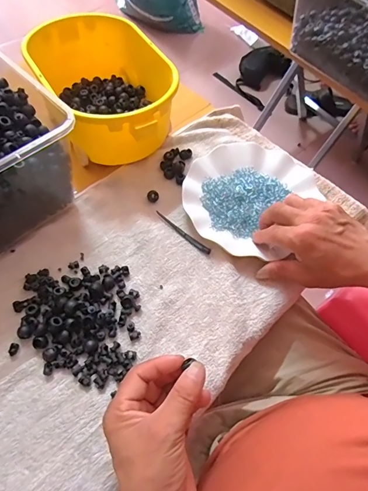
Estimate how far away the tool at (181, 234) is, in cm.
46.7
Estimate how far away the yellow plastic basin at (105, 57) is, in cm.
52.0
